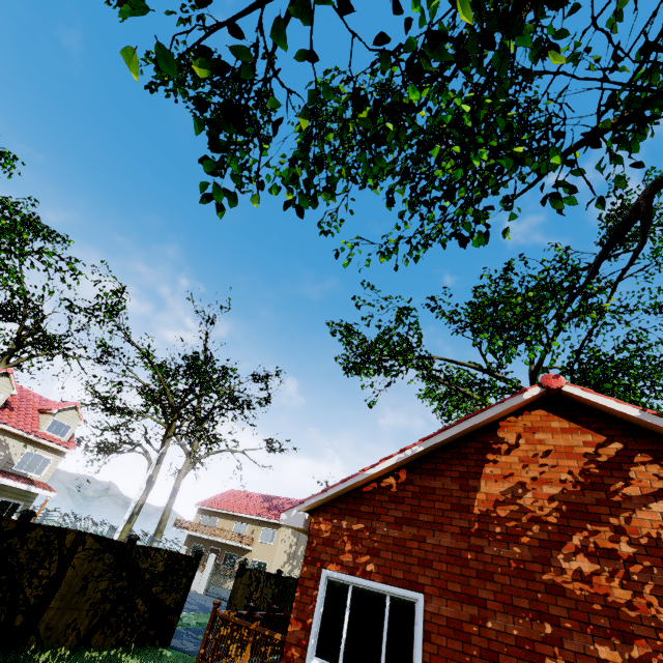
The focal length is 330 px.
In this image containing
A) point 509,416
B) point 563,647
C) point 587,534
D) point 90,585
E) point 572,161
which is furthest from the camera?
point 90,585

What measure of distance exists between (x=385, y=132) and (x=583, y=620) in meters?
7.67

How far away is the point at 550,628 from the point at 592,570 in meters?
1.08

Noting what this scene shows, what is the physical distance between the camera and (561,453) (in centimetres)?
626

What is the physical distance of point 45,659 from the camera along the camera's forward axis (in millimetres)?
7484

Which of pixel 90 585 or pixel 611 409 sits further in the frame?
pixel 90 585

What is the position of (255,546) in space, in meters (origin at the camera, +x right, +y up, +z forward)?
(-8.31, -23.47, 36.19)

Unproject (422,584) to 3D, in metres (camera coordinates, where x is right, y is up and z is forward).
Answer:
(1.61, -4.51, 5.90)

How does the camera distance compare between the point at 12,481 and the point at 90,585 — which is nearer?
the point at 90,585

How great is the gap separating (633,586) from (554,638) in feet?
4.56

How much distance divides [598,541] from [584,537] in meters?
0.17

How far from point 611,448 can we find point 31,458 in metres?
32.2

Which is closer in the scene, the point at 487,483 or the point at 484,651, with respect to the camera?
the point at 484,651

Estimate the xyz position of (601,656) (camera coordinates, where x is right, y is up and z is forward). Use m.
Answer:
(3.76, -4.53, 4.62)

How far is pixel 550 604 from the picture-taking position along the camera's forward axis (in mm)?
5121

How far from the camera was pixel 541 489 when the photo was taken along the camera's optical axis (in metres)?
6.05

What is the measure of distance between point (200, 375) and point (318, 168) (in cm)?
3237

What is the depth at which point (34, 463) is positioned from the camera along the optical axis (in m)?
23.5

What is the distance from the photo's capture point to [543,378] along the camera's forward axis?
22.6 ft

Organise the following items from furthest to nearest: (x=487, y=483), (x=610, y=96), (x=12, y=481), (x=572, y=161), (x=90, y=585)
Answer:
(x=12, y=481) > (x=90, y=585) > (x=487, y=483) > (x=572, y=161) > (x=610, y=96)

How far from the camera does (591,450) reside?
6105 mm

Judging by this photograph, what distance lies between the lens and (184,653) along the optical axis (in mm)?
10336

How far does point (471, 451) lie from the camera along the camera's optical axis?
22.7 ft
